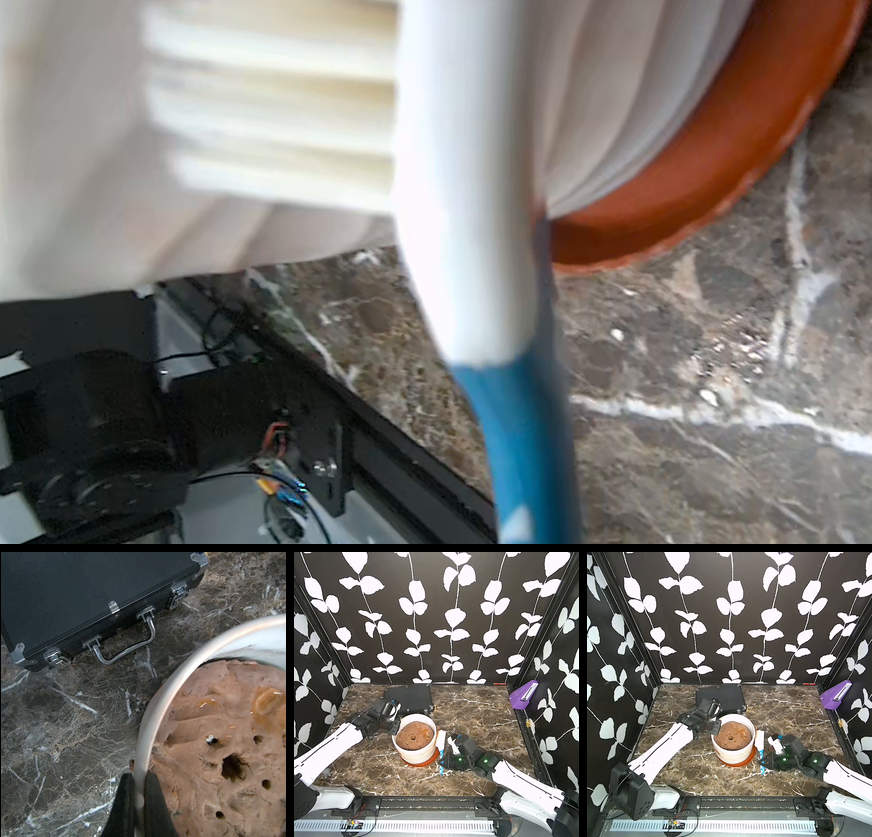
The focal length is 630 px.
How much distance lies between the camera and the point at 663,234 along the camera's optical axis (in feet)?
0.583

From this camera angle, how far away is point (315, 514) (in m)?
0.414

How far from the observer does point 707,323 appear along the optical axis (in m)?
0.191

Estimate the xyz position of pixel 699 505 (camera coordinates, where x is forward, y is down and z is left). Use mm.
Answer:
(203, 73, -90)

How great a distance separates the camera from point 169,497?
1.331 feet

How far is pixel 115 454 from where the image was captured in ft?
1.231

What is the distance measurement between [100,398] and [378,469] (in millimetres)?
156

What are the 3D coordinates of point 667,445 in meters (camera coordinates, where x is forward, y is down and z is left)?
(0.210, 0.056, -0.081)

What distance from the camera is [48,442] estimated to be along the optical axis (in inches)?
14.61

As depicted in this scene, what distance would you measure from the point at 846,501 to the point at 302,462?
34.0cm

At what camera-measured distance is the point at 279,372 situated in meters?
0.445

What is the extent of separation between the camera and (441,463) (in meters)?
0.323

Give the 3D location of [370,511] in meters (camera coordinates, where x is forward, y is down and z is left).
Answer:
(0.384, 0.130, 0.034)

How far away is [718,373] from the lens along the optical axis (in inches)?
7.51
